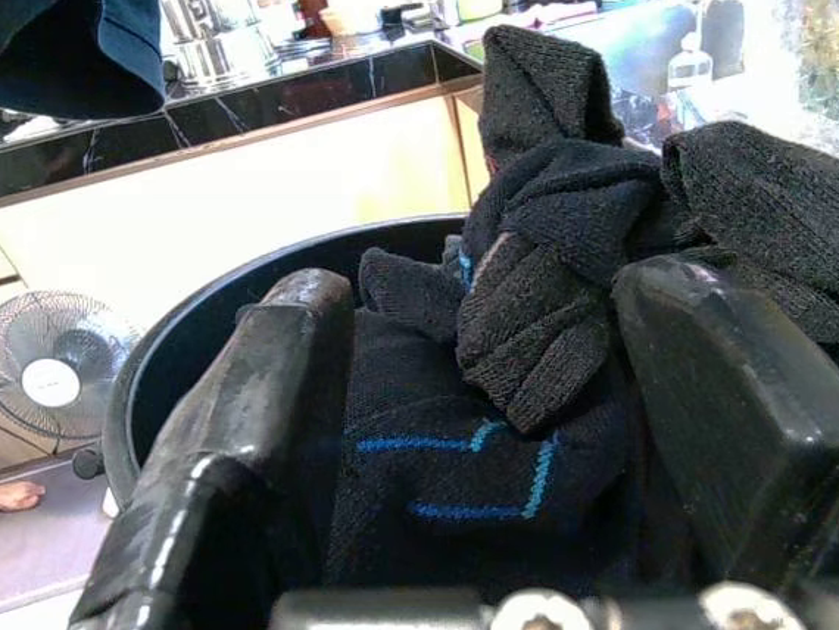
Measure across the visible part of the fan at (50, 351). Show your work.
Physical size ≈ 23.9 cm
Edge pixels: (22, 425), (74, 293)
Apparent size = √((74 - 22)² + (425 - 293)²) = 142 px
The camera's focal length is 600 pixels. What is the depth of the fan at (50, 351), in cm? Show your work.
Distance = focal length × physical size / apparent size = 600 × 23.9 / 142 = 101.0 cm
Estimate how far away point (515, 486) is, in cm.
12.9
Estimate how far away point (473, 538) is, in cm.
12.7
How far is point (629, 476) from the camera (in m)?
0.135
